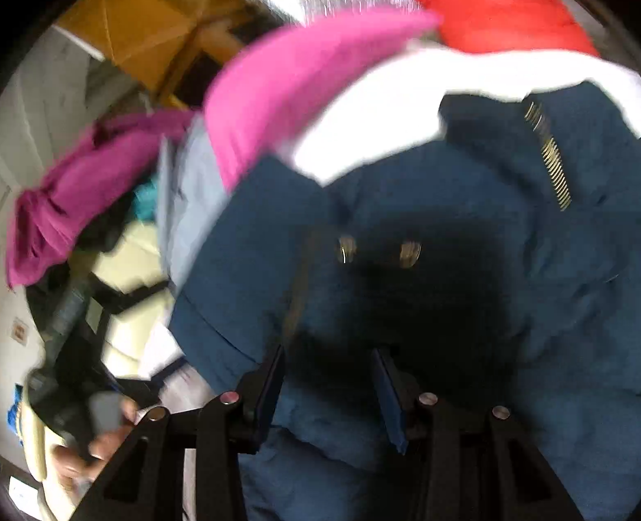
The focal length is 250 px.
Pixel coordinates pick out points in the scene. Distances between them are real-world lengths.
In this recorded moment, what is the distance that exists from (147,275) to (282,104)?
1.437 feet

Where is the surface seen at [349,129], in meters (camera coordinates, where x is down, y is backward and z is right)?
(-0.165, -0.284, 0.035)

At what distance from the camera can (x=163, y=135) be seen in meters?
0.447

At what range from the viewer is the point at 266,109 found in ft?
0.738

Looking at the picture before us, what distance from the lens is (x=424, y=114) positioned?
0.233 meters

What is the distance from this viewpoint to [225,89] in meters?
0.302

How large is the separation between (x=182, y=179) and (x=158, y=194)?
0.059m

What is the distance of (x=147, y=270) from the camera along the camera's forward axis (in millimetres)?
445

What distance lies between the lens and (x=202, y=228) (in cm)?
39.5

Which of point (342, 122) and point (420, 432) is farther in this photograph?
point (342, 122)

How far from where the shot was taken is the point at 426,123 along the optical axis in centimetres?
23.3

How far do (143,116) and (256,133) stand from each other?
1.839 ft

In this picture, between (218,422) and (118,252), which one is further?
(118,252)

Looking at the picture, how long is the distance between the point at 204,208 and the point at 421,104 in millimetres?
365

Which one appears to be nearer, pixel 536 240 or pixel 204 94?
pixel 536 240

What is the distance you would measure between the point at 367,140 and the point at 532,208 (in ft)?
0.705

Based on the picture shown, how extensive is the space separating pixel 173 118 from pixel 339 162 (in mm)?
526

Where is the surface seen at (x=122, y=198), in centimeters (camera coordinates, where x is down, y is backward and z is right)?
(-14.4, -40.5, -42.3)

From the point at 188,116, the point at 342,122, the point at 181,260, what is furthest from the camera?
the point at 188,116

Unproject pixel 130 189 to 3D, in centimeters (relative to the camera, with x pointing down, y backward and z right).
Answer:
(-16.3, -41.3, -40.5)

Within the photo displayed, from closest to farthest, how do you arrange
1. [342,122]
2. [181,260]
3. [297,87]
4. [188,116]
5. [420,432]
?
[420,432] < [297,87] < [342,122] < [181,260] < [188,116]

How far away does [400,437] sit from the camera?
0.062 metres

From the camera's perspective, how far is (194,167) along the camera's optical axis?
16.50 inches
